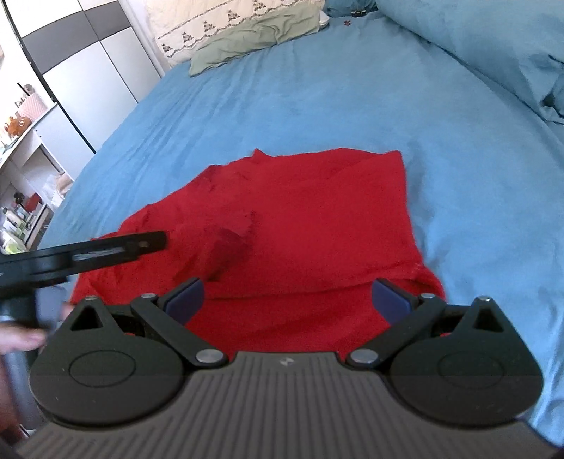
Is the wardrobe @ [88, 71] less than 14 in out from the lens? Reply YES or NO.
NO

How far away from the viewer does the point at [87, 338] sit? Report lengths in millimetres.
Depth: 54 mm.

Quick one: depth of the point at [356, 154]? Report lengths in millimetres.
Maybe 318 mm.

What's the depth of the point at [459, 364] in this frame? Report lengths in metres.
It's 0.048 m away.

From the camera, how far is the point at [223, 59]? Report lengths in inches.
I'd estimate 36.1 in.

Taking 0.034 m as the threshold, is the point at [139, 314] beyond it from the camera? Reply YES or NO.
YES

